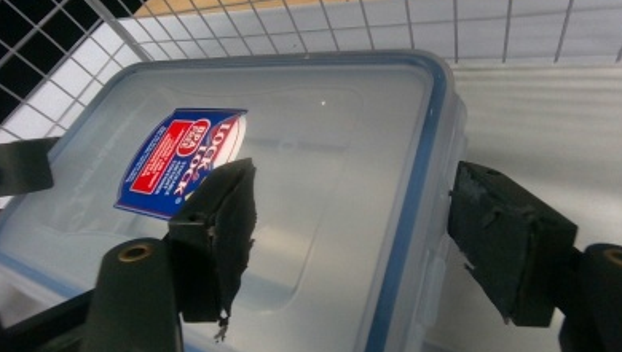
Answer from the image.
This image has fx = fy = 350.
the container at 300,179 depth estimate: 11.8 centimeters.
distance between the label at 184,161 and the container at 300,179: 6.2 centimeters.
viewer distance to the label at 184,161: 15.2 centimeters.
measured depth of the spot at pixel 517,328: 12.9 centimeters.
